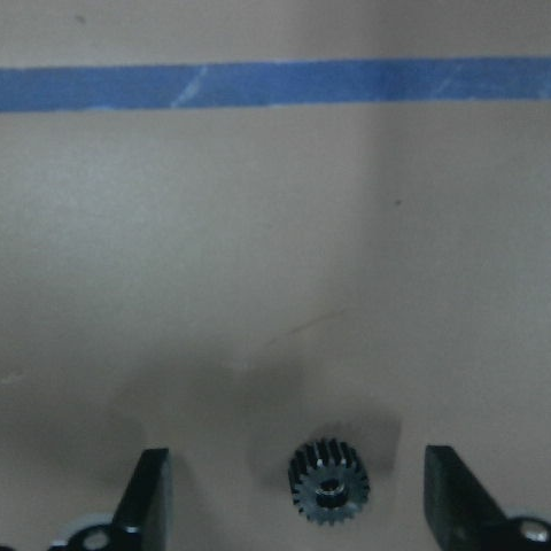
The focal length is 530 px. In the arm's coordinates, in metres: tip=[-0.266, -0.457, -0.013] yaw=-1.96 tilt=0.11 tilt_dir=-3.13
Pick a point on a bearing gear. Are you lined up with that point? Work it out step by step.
Bearing gear: pixel (328, 481)
Where the gripper would land: (295, 468)
Error right in the picture ≈ 0.008 m
Error up in the picture ≈ 0.002 m
Picture right, in the arm's axes = (cos(yaw), sin(yaw)) = (cos(-1.96), sin(-1.96)) = (-0.379, -0.925)
Picture up, in the arm's axes = (-sin(yaw), cos(yaw)) = (0.925, -0.379)
Move = error right × picture right + error up × picture up = 0.008 × (-0.379, -0.925) + 0.002 × (0.925, -0.379) = (-0.001, -0.008) m
Goal = tip + move = (-0.266, -0.457) + (-0.001, -0.008) = (-0.267, -0.465) m
Distance to move = √((-0.001)² + (-0.008)²) = 0.008 m
Lined up (within 0.02 m)? 0.008 < 0.02, so yes
